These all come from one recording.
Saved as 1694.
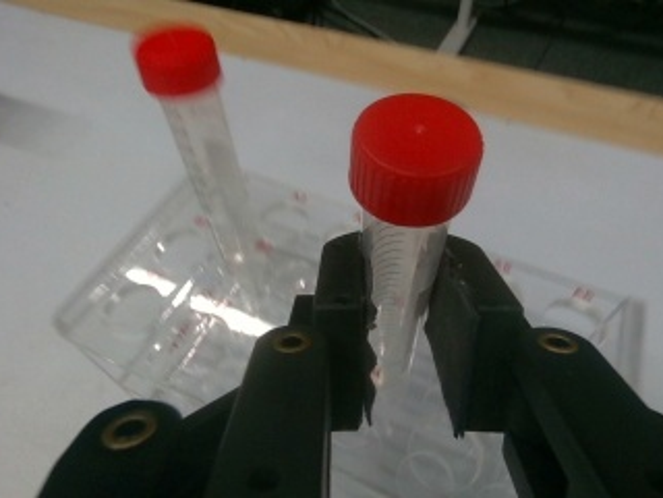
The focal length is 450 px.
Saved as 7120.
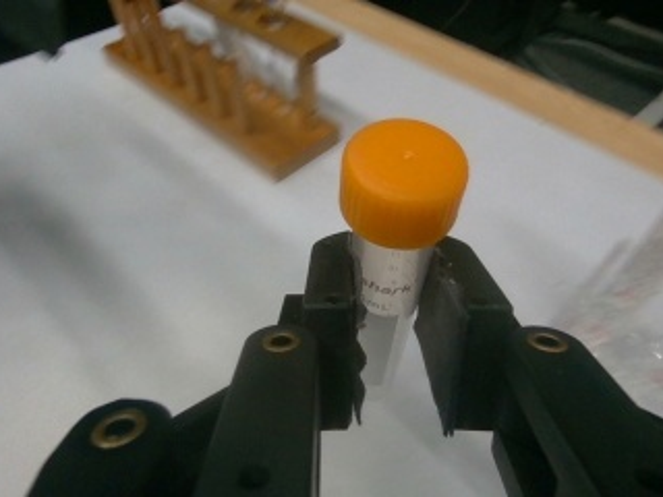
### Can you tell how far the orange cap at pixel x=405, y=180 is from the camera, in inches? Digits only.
2.3

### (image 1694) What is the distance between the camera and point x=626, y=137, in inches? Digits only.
12.0

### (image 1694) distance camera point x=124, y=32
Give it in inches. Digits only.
14.8

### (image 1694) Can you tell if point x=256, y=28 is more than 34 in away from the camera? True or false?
false

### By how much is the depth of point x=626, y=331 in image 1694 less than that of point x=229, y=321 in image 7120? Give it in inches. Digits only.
2.2

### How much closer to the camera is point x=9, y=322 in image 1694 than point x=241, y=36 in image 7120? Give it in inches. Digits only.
4.2

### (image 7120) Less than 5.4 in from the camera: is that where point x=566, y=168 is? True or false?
false

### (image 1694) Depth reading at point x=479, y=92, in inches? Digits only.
13.5

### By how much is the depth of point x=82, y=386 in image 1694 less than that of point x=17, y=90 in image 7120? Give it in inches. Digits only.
7.9

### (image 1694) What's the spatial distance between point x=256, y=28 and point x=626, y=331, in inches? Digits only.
15.0

